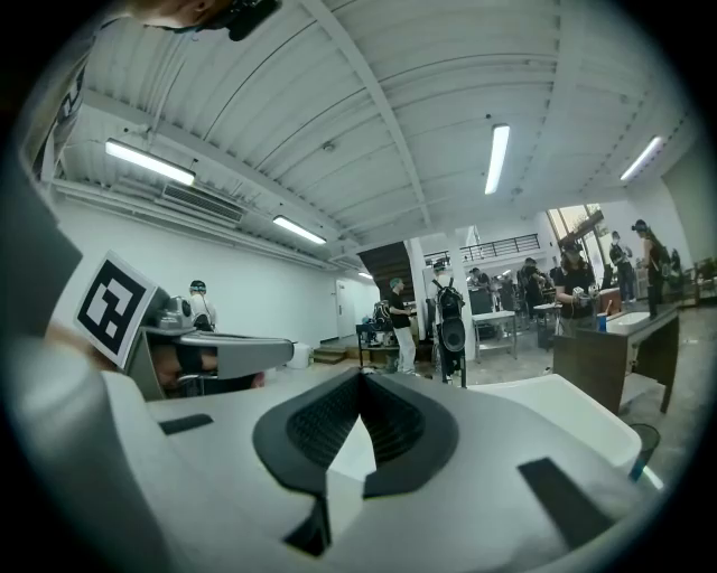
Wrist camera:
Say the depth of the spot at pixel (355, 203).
2.676 metres

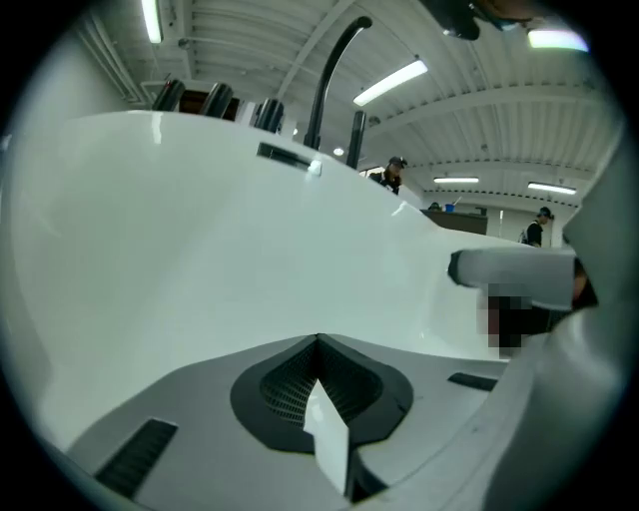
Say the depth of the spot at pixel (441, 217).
0.823 metres

